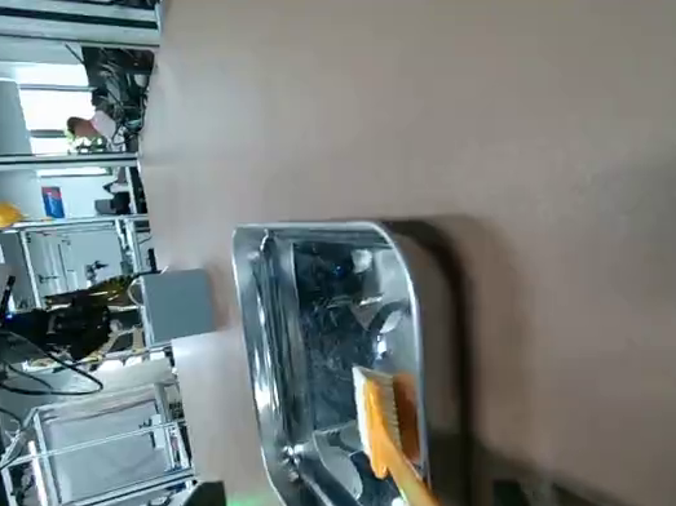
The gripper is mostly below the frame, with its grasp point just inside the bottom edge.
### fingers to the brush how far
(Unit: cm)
5.6cm

